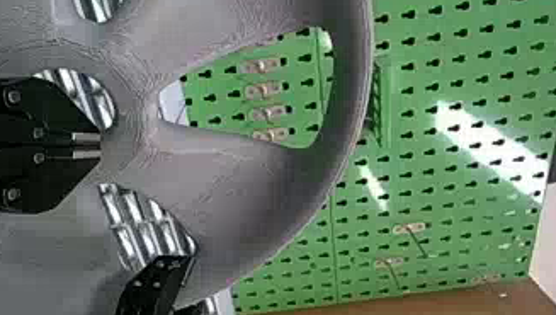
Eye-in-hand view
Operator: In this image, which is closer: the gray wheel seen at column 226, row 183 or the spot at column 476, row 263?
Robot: The gray wheel seen at column 226, row 183
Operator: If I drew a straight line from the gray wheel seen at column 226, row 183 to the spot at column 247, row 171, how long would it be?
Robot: 0.6 inches
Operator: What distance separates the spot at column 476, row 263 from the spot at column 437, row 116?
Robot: 17.3 inches
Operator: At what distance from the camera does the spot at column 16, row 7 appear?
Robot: 5.1 inches
